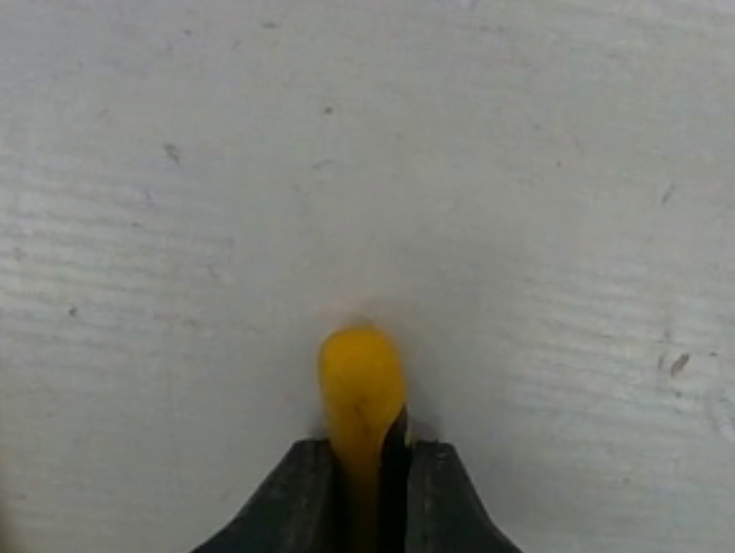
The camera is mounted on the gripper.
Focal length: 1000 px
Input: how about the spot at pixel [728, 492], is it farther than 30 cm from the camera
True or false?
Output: false
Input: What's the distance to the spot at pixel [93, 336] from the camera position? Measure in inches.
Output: 5.5 in.
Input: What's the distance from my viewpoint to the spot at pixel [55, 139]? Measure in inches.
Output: I'd estimate 5.2 in.
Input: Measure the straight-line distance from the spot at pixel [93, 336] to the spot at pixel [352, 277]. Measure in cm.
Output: Roughly 3.7 cm.
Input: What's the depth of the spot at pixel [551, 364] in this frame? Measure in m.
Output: Maybe 0.141 m.
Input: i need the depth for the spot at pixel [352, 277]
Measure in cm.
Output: About 13.7 cm from the camera.
